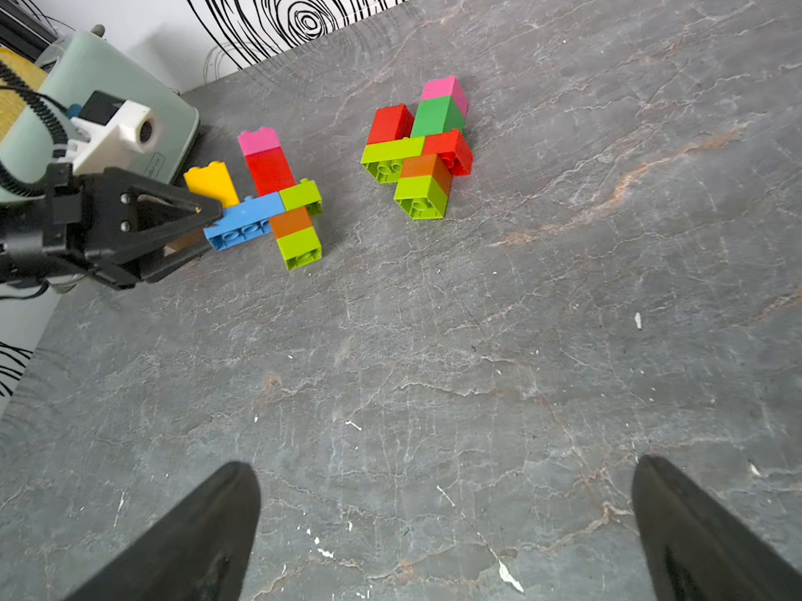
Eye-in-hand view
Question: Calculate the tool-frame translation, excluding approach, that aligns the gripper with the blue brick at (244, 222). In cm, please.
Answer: left: 16.9 and down: 4.3

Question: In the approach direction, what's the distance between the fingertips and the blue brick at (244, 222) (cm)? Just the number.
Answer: 24.5

